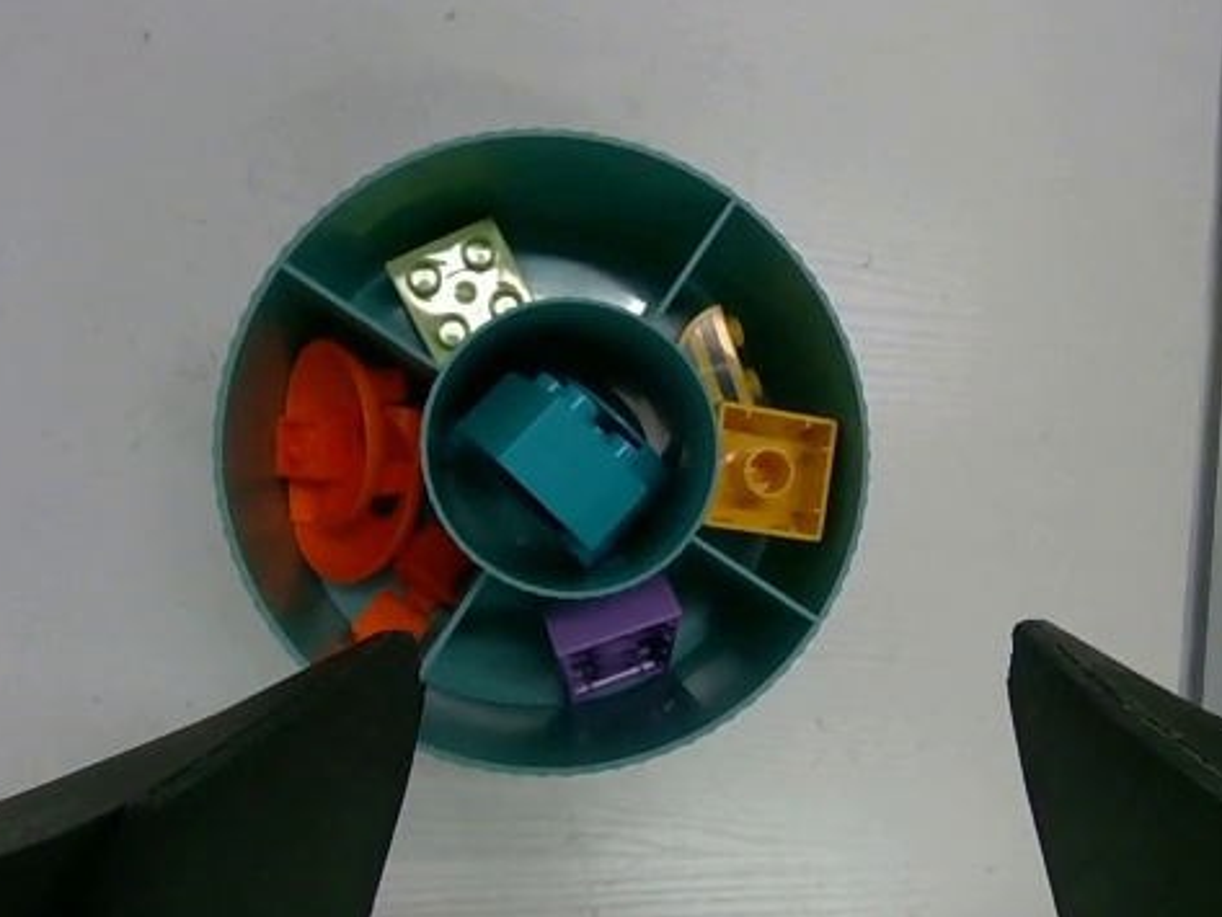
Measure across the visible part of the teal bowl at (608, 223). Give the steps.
Actual size: about 14.7 cm
Edge pixels: (279, 260), (813, 633)
Size in the image = sqrt((813 - 279)^2 + (633 - 260)^2) = 651 px
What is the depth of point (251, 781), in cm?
9.8
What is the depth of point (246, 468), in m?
0.23
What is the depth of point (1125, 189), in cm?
38.1
